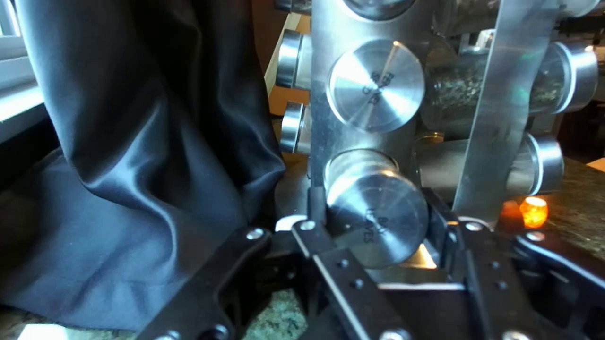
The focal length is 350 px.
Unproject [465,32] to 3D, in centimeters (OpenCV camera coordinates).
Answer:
(9.7, -8.4, 21.0)

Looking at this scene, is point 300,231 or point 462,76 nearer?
point 300,231

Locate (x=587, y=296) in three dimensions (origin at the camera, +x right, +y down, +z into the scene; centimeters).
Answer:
(7.9, 3.5, 9.7)

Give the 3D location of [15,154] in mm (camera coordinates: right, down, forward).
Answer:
(-242, -14, 290)

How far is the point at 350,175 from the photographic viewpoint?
0.148m

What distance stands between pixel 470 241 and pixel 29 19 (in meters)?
0.267

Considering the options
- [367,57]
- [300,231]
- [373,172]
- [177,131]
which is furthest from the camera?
[177,131]

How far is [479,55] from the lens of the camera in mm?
216

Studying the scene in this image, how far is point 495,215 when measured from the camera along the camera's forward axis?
242 mm

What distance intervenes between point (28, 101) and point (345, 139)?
1.099 ft

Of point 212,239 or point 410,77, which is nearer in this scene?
point 410,77

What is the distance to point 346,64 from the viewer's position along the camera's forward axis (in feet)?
0.557

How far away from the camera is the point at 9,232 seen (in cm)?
23.7

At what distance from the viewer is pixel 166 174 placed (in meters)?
0.236

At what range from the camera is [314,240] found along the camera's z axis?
0.115m

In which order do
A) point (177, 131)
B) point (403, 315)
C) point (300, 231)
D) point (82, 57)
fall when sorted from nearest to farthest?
point (403, 315), point (300, 231), point (82, 57), point (177, 131)

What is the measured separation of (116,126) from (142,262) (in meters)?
0.120

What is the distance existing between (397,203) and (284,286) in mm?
56

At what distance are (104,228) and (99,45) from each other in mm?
126

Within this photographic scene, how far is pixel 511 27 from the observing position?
0.195m

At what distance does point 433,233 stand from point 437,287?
49 mm

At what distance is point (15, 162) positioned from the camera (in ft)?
0.945

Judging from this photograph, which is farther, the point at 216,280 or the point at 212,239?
the point at 212,239
